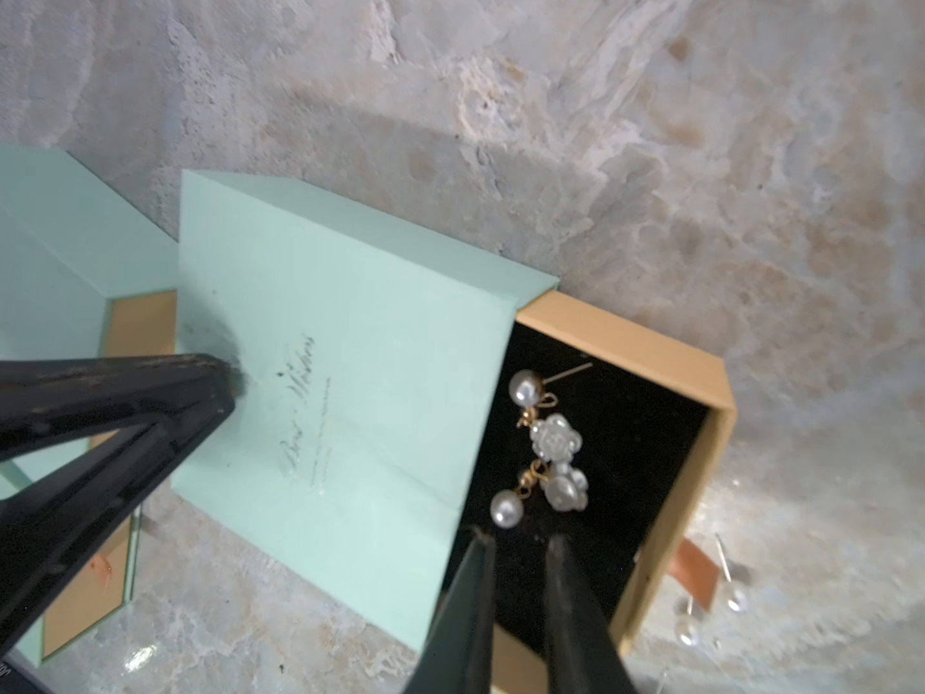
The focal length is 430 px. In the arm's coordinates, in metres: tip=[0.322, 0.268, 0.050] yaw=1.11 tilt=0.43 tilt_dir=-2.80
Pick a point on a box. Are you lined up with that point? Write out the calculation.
Box: at (55, 268)
Spot straight below the gripper: (546, 522)
Gap right in the picture ≈ -0.150 m
Gap up in the picture ≈ 0.055 m
Picture right, in the arm's axes = (cos(yaw), sin(yaw)) = (cos(1.11), sin(1.11)) = (0.445, 0.896)
Picture up, in the arm's axes = (-sin(yaw), cos(yaw)) = (-0.896, 0.445)
Move = gap right × picture right + gap up × picture up = -0.150 × (0.445, 0.896) + 0.055 × (-0.896, 0.445) = (-0.116, -0.110) m
New position = tip + move = (0.322, 0.268) + (-0.116, -0.110) = (0.206, 0.158) m
Length of the move = √((-0.116)² + (-0.110)²) = 0.160 m
Lined up (within 0.02 m)? 0.160 ≥ 0.02, so no
